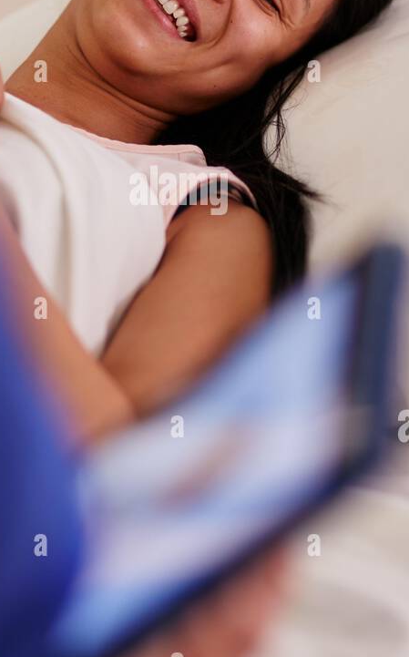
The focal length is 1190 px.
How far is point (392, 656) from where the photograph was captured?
0.73 metres

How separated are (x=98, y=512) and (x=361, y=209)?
0.67 metres

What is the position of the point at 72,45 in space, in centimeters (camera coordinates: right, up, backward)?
(-13, 28, -116)

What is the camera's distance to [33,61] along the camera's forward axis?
1.18 metres

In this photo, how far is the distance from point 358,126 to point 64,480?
2.51ft

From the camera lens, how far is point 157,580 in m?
0.38

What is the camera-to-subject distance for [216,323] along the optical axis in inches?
32.6

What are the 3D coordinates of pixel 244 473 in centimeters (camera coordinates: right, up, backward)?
(1, -5, -40)

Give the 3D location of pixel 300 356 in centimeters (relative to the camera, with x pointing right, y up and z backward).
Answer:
(3, -1, -41)

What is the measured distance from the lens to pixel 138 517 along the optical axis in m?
0.38

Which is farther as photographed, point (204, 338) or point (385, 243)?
point (204, 338)

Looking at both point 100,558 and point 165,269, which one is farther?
point 165,269

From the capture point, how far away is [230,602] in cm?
45

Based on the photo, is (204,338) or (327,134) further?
(327,134)

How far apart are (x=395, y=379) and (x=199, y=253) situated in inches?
19.7

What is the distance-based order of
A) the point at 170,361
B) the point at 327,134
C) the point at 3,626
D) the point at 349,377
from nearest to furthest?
the point at 3,626, the point at 349,377, the point at 170,361, the point at 327,134

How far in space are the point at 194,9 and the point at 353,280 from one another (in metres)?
0.71

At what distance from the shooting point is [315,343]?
1.35 feet

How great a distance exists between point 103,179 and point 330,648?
0.36m

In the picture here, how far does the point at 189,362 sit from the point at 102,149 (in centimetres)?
26

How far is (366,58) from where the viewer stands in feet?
3.76

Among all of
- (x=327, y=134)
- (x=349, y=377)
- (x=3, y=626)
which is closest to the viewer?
(x=3, y=626)

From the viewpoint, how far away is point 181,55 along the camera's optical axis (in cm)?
108
